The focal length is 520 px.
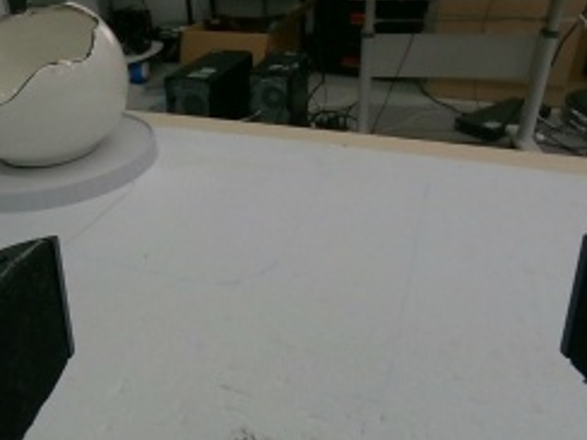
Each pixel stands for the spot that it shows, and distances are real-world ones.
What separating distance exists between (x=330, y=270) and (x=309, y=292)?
23 millimetres

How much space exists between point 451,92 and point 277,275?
8.291 ft

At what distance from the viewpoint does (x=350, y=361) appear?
0.753 feet

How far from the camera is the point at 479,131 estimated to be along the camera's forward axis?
6.930 feet

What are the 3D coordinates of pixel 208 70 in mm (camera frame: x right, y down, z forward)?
(-288, -498, 1748)

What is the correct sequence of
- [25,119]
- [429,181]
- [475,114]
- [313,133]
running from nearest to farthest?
1. [25,119]
2. [429,181]
3. [313,133]
4. [475,114]

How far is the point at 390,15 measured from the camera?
265.4 cm

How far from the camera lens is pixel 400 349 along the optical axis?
9.28 inches

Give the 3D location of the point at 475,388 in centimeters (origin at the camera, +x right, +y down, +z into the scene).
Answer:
(7.4, 6.9, 21.7)

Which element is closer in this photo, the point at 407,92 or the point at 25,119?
the point at 25,119

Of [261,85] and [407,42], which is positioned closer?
[261,85]

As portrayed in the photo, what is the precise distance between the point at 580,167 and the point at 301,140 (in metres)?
0.22

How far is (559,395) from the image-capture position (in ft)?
0.70

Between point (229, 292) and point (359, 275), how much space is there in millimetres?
70

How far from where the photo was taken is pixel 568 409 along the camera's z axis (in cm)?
20.9

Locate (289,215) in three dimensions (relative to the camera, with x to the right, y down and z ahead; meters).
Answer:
(-0.003, -0.003, 0.339)

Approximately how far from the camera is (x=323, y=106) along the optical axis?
7.986 feet

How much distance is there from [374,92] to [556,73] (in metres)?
0.81

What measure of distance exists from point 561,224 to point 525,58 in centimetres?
173.7

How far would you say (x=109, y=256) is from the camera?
0.30 m

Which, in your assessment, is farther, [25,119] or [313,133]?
[313,133]

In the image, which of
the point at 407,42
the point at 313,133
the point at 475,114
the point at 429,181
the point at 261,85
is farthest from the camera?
the point at 475,114

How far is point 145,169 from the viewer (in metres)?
0.40
